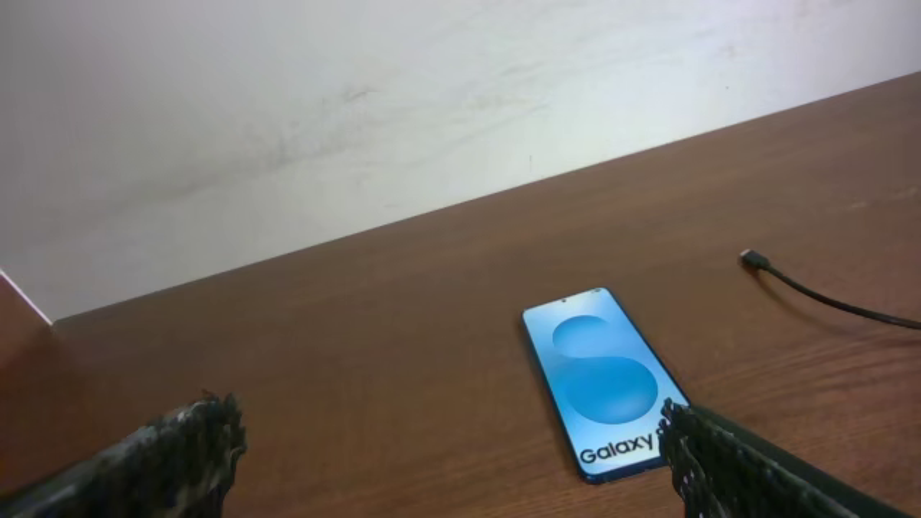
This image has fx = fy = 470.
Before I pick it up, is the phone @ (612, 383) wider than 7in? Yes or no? No
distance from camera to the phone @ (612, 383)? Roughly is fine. Approximately 12in
